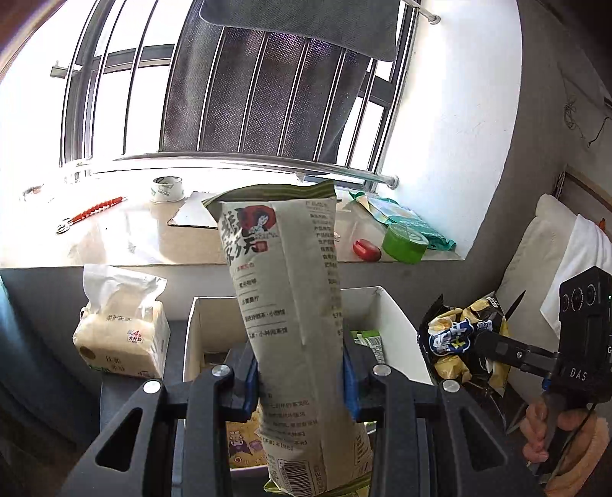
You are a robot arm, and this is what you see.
What's the range from the camera to the spot at pixel (298, 224)? Answer in cm.
Answer:
Maybe 9.9 centimetres.
Give the 3D distance separating the spot at pixel (254, 261) and the spot at pixel (366, 247). Answer in cm.
Answer:
That's roughly 37.4 centimetres.
Would you say the spot at pixel (376, 205) lies more than 40 centimetres from where the camera is? Return a boolean.
Answer:
true
distance camera the spot at pixel (290, 131)
Answer in cm.
Answer:
Looks like 65.9 centimetres.
hey which is further back, the spot at pixel (366, 247) or the spot at pixel (192, 335)
Answer:
Probably the spot at pixel (366, 247).
Which is closer: the spot at pixel (162, 156), the spot at pixel (254, 261)?
Answer:
The spot at pixel (254, 261), by the look of it.
